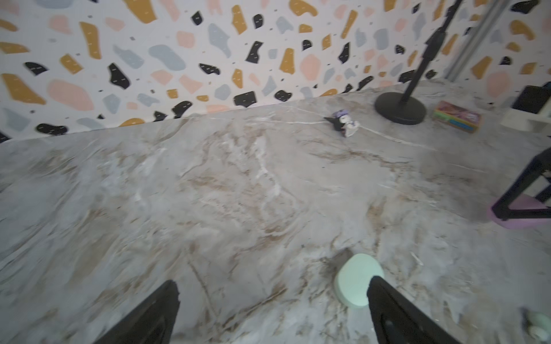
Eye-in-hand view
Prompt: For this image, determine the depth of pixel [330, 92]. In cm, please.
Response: Its depth is about 54.5 centimeters.

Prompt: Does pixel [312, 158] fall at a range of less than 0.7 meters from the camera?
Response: Yes

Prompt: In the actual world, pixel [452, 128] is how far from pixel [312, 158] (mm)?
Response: ~351 millimeters

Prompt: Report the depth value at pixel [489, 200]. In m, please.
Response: I'd say 0.319 meters.

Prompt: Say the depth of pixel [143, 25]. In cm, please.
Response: 33.0 centimeters.

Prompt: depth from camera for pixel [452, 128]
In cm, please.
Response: Approximately 43.9 centimeters.

